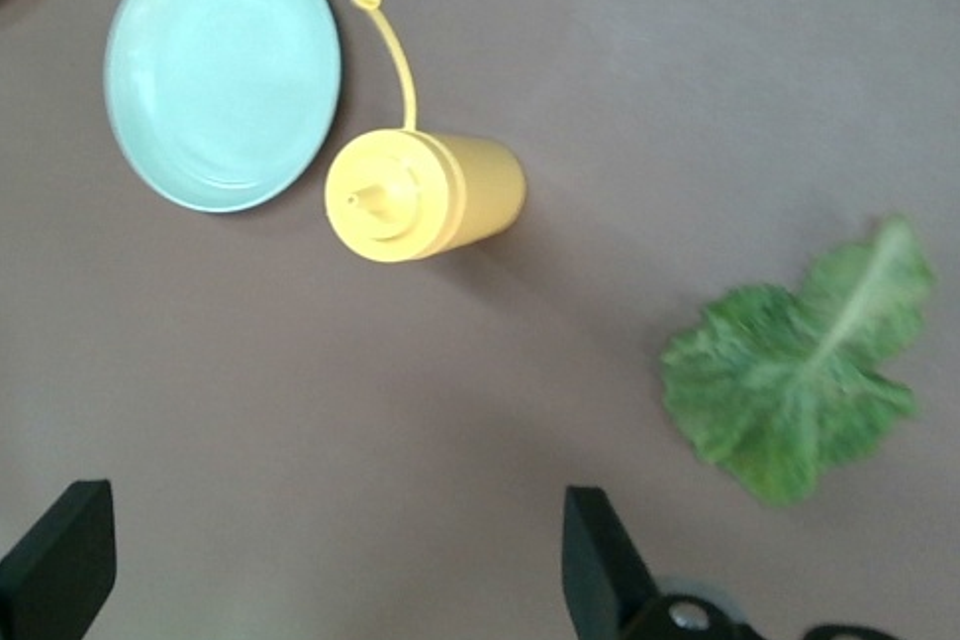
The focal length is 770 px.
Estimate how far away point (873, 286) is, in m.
0.41
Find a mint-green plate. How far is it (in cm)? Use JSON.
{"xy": [222, 48], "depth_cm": 56.4}
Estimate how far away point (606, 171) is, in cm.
47.0
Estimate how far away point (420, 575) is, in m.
0.53
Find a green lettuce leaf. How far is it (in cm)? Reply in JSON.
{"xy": [776, 395], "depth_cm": 42.7}
